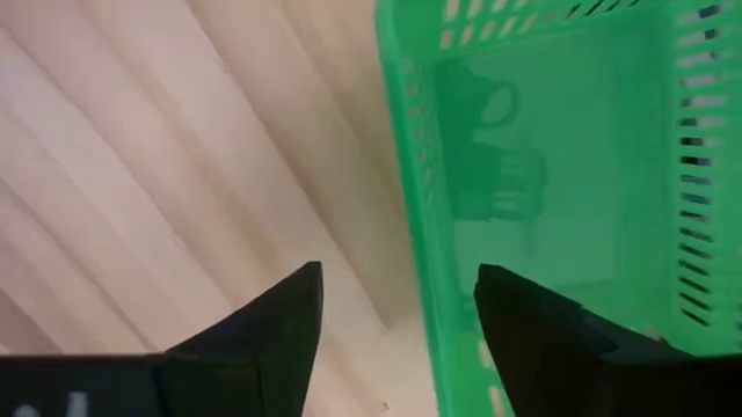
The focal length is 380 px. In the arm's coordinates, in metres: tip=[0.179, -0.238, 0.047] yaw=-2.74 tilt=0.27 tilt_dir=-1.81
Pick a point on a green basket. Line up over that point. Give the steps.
Green basket: at (565, 100)
Going straight down, the gripper lands at: (368, 231)
Offset right in the image ≈ 0.080 m
Offset up in the image ≈ 0.057 m
Image right, in the arm's axes = (cos(yaw), sin(yaw)) = (cos(-2.74), sin(-2.74)) = (-0.920, -0.391)
Image up, in the arm's axes = (-sin(yaw), cos(yaw)) = (0.391, -0.920)
Move = offset right × image right + offset up × image up = 0.080 × (-0.920, -0.391) + 0.057 × (0.391, -0.920) = (-0.051, -0.084) m
Target = tip + move = (0.179, -0.238) + (-0.051, -0.084) = (0.128, -0.322) m
Length of the move = √((-0.051)² + (-0.084)²) = 0.098 m
Lined up already (within 0.02 m)? 0.098 ≥ 0.02, so no
